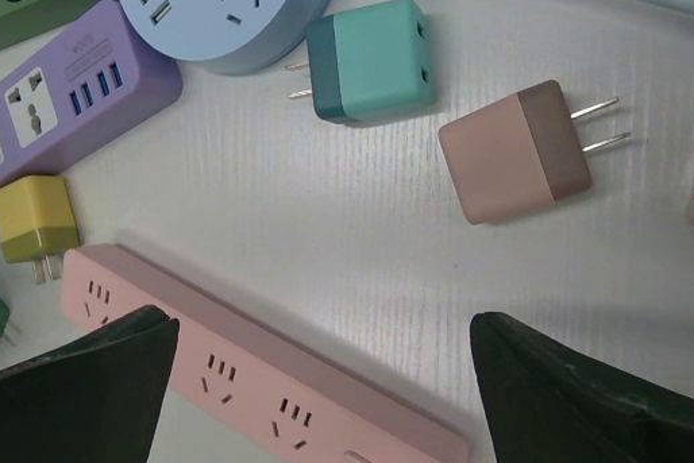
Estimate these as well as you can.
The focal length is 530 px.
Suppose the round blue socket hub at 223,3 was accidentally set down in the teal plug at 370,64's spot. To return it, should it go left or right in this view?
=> left
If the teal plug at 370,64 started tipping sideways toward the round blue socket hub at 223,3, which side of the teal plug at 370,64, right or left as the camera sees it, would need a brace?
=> left
